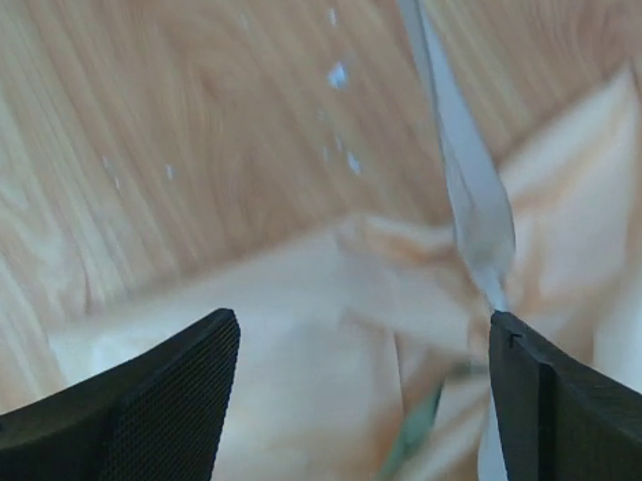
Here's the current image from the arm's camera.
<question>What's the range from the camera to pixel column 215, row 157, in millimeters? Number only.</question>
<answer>263</answer>
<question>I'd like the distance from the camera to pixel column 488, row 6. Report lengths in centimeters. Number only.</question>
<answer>28.3</answer>
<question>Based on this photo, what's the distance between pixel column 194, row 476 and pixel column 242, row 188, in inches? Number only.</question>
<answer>6.3</answer>
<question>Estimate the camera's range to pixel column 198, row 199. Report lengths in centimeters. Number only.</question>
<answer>25.9</answer>
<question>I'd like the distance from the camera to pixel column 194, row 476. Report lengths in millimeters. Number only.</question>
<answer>117</answer>
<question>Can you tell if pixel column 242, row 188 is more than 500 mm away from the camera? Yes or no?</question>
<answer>No.</answer>
